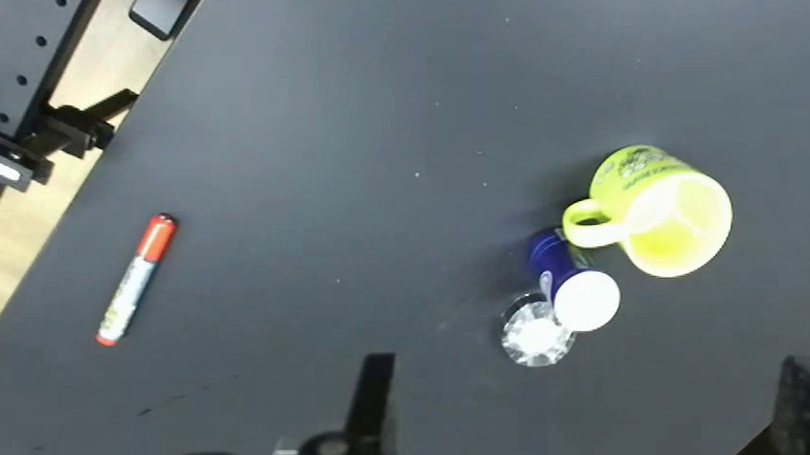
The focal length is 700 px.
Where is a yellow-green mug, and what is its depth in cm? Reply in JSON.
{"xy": [659, 209], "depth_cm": 58.1}
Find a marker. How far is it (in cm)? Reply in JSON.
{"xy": [122, 307], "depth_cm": 60.1}
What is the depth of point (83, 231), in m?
0.585
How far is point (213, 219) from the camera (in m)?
0.598
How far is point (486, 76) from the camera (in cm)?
57.8
